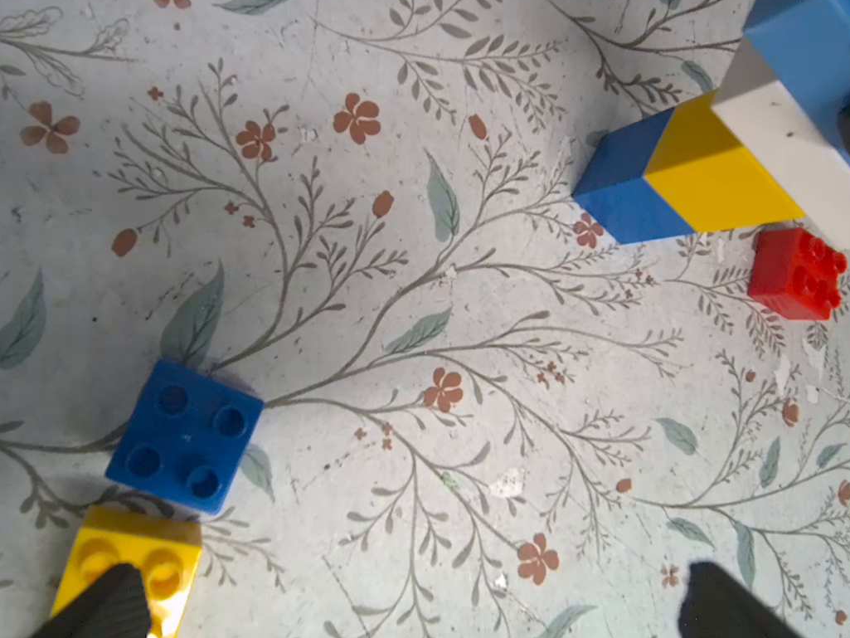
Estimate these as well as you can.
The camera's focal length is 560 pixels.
Prompt: Passing an item from the spot of the small blue square brick at (185,435) to the spot of the yellow block at (721,168), which image direction does it move: left or right?
Response: right

Prompt: If the arm slides the small blue square brick at (185,435) to the left in the image, does that move it toward or away from the yellow block at (721,168)?
Response: away from

